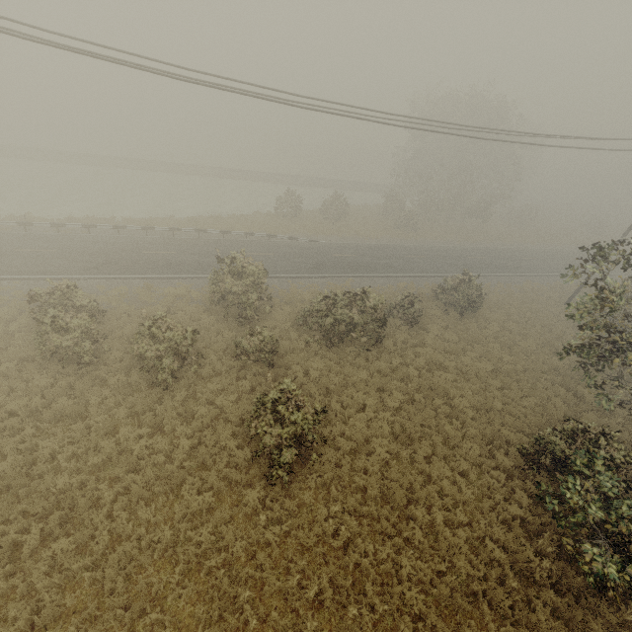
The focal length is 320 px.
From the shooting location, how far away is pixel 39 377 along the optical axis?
12.5m

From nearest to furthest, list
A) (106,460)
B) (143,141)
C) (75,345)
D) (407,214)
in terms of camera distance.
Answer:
(106,460)
(75,345)
(407,214)
(143,141)

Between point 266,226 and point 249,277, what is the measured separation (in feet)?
53.8

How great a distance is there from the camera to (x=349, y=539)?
9477mm

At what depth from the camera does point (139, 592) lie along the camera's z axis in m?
7.81

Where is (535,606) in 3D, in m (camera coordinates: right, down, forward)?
(6.05, 8.01, 8.70)

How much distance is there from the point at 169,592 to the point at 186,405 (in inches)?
221

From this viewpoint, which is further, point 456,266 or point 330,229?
point 330,229

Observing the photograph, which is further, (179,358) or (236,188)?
(236,188)

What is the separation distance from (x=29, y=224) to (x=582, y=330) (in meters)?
33.1

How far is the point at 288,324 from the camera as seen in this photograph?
17.7m

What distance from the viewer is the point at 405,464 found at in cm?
1144

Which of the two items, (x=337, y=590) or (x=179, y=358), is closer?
(x=337, y=590)

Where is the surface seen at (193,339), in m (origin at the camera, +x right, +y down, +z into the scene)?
(-5.53, 1.04, 14.20)

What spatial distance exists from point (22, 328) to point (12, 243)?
35.6 feet

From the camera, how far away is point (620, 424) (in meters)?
14.8

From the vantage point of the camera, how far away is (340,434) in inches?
493

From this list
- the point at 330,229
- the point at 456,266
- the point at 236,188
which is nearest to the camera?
the point at 456,266

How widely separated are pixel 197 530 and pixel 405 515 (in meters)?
6.42
